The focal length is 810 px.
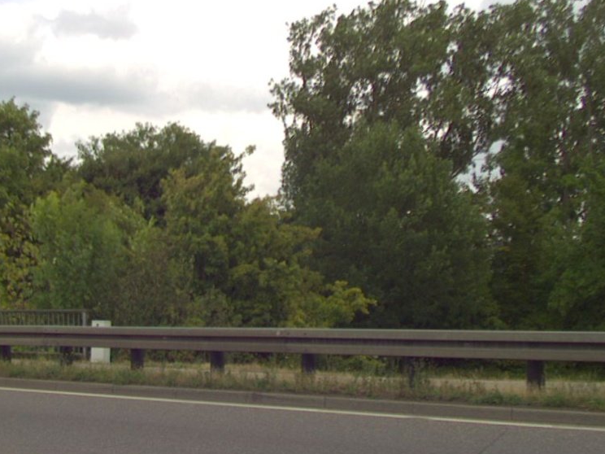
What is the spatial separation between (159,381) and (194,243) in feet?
28.9

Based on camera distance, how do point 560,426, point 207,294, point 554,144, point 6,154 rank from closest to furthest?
1. point 560,426
2. point 207,294
3. point 6,154
4. point 554,144

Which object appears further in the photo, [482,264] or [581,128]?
[581,128]

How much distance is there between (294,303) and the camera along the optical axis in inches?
762

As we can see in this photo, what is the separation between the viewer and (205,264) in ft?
62.2

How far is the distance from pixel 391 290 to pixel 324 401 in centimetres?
3170

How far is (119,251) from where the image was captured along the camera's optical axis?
17.6 meters

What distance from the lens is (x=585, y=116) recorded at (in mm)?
77113

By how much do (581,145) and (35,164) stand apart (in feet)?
165

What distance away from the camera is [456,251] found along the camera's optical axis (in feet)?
132

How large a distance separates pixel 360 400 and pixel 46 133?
938 inches

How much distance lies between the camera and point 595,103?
238 feet

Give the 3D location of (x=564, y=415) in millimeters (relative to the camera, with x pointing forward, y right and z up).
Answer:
(8287, 2473, -1779)

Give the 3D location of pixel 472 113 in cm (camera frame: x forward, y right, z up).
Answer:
(5897, 1124, 740)

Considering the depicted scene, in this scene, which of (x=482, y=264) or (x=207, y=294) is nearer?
(x=207, y=294)

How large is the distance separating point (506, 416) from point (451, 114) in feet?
152

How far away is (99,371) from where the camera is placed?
1065 cm

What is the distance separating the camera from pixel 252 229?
19.7 metres

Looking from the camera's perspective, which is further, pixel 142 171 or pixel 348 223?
pixel 348 223

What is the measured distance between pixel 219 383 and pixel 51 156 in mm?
25759

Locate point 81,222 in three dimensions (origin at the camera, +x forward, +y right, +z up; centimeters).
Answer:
(1664, -463, 12)

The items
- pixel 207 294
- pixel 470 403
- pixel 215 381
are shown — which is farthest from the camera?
pixel 207 294

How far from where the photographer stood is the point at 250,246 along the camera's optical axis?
19520 millimetres
